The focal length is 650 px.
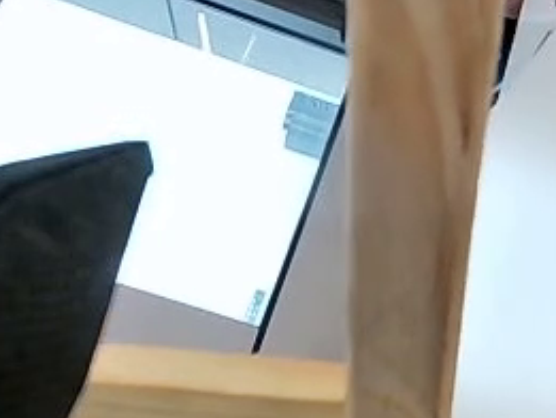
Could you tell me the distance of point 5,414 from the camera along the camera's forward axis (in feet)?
0.240

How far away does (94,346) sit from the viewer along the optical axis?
0.089 m

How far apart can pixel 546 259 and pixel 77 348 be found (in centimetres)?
40.1

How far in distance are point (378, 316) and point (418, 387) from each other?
0.015 metres

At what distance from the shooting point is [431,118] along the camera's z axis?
76 mm

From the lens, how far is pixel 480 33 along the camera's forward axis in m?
0.070

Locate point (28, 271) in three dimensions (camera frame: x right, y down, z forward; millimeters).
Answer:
(-25, 6, 74)

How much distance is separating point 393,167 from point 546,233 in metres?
0.403

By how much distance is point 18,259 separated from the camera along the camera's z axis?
72 mm

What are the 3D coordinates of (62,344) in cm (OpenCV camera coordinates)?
(-2.4, 1.5, 8.1)

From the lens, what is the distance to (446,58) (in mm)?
72

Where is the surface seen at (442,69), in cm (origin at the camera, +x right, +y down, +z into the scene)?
(1.9, -1.6, 7.3)

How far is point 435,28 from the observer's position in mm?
71

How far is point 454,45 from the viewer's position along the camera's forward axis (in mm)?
71

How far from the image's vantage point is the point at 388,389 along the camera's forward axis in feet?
0.339
